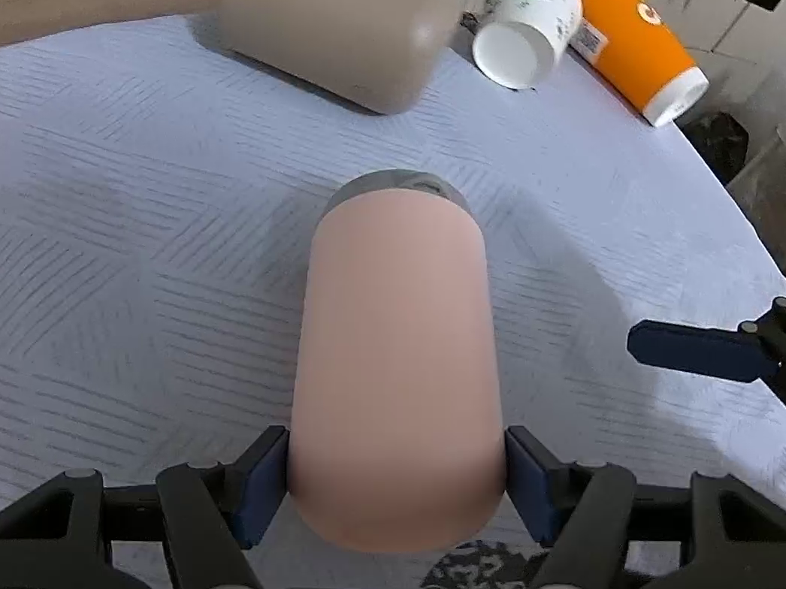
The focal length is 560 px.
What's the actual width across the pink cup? 2.1 inches.
